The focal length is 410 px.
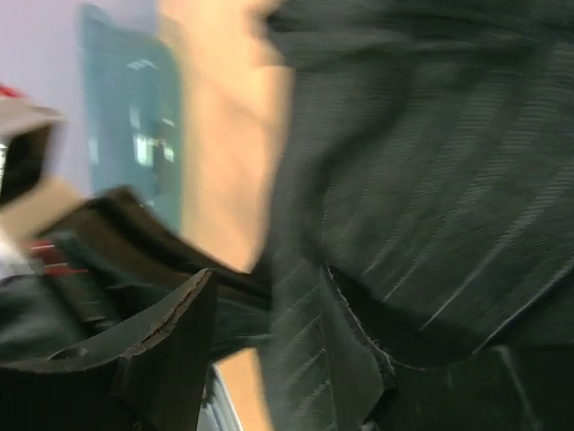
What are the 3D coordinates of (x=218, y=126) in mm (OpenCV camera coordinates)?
(-65, -84, 380)

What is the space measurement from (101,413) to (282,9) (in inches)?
6.95

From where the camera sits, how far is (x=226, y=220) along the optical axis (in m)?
0.378

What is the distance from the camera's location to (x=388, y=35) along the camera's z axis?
0.445ft

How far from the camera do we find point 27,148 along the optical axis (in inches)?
7.17

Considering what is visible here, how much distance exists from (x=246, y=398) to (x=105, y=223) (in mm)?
242

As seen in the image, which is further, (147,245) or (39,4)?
(39,4)

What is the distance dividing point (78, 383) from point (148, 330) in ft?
0.118

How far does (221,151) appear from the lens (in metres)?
0.380

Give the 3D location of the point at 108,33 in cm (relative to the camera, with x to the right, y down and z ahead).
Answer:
(-24.4, -25.0, 55.0)

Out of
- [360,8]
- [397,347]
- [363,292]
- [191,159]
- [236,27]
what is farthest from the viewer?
[191,159]

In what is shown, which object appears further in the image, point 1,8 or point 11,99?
point 1,8

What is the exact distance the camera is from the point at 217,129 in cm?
38.4

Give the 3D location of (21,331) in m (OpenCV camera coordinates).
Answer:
(-0.137, 0.060, 0.203)

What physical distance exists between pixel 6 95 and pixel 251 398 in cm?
29.6

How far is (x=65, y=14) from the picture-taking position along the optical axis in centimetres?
53.5

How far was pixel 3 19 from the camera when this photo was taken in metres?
0.511

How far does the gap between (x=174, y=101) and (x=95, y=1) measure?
7.64 inches

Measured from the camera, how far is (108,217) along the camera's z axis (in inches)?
8.03

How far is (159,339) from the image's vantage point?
0.084m

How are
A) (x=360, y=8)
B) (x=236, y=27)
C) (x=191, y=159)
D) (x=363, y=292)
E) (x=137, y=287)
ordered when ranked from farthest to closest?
(x=191, y=159)
(x=236, y=27)
(x=137, y=287)
(x=360, y=8)
(x=363, y=292)

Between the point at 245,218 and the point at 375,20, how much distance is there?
0.710ft

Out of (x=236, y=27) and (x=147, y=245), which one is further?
(x=236, y=27)
